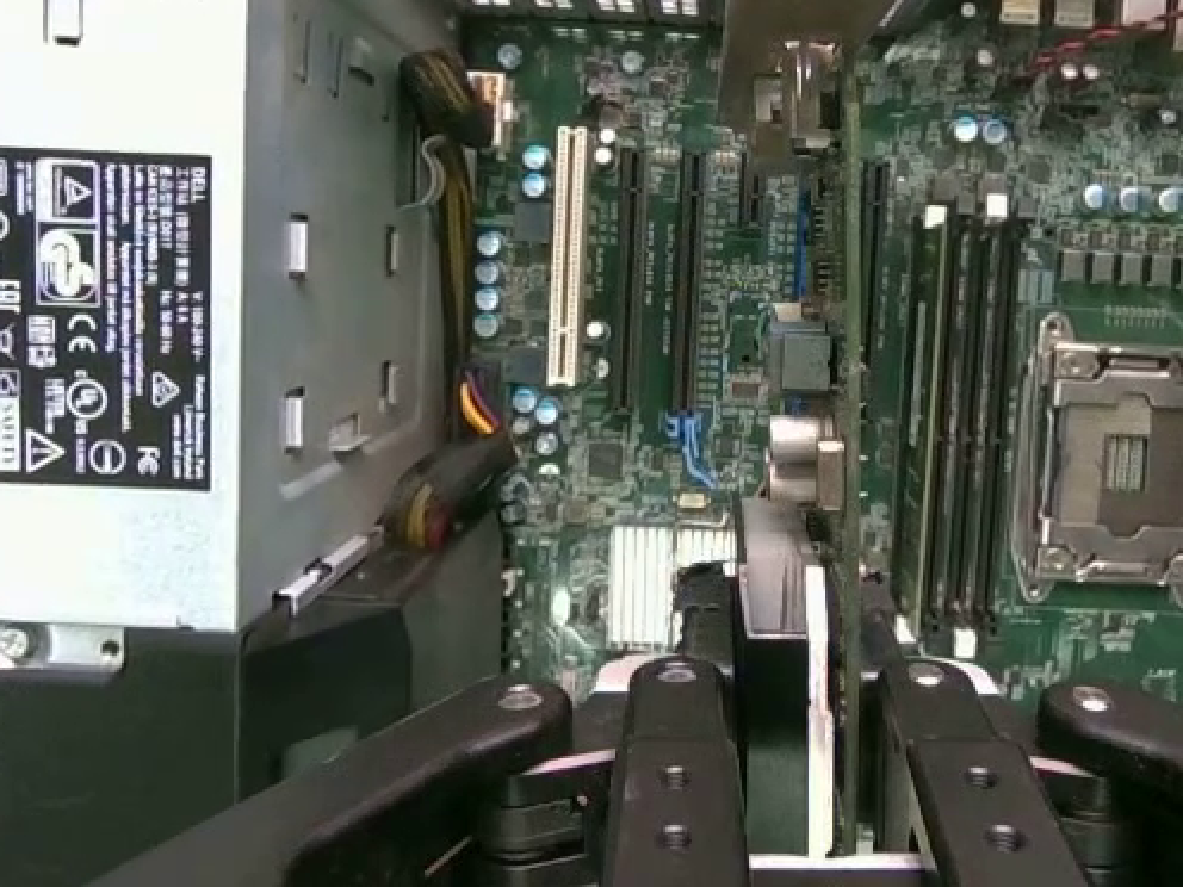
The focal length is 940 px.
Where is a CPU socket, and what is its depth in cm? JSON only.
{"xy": [1124, 468], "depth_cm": 32.7}
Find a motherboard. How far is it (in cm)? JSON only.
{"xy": [1115, 234], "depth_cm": 32.4}
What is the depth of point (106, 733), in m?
0.183
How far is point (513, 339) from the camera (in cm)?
32.0
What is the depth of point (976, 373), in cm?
32.4
